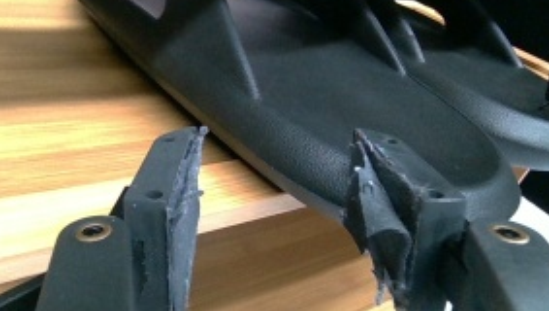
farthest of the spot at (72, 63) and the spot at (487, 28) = spot at (487, 28)
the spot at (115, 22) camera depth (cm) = 18.5
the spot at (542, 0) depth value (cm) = 107.0
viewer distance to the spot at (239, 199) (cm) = 13.4
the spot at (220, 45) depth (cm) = 14.7
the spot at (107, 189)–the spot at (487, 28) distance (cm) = 24.2
